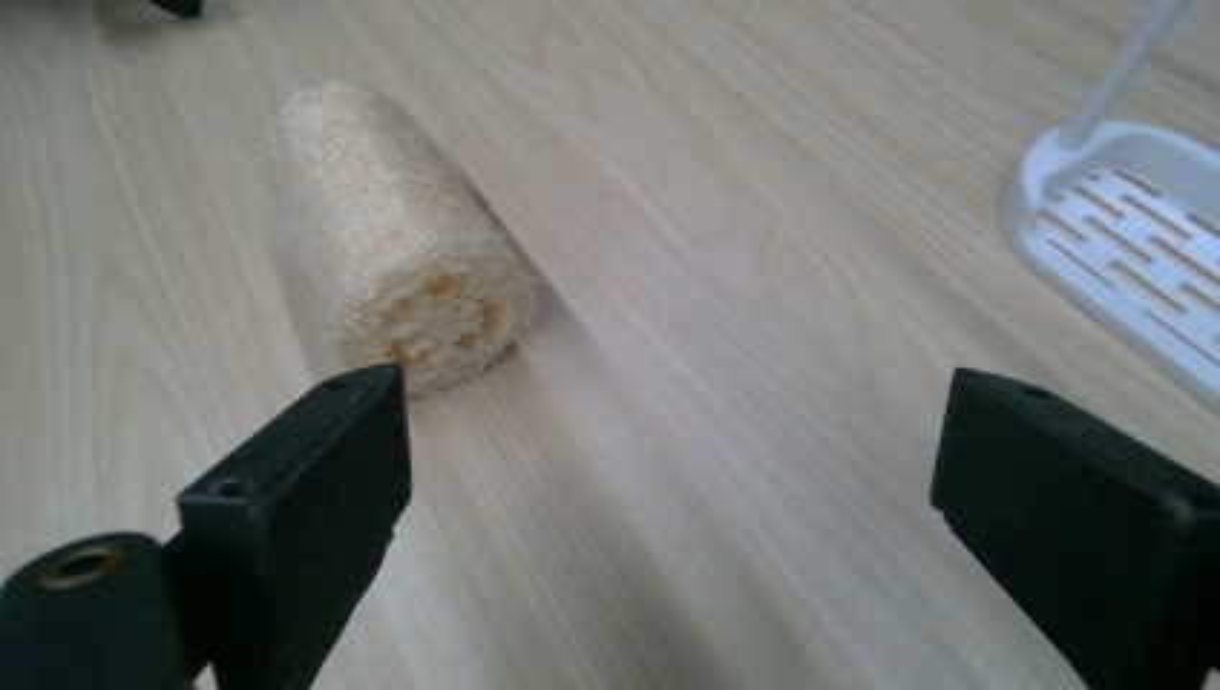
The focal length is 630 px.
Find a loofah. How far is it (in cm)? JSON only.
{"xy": [392, 260], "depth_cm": 13.1}
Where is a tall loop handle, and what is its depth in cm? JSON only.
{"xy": [1120, 79], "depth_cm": 17.1}
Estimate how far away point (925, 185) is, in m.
0.205
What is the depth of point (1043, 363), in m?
0.168
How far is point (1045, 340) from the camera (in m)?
0.172
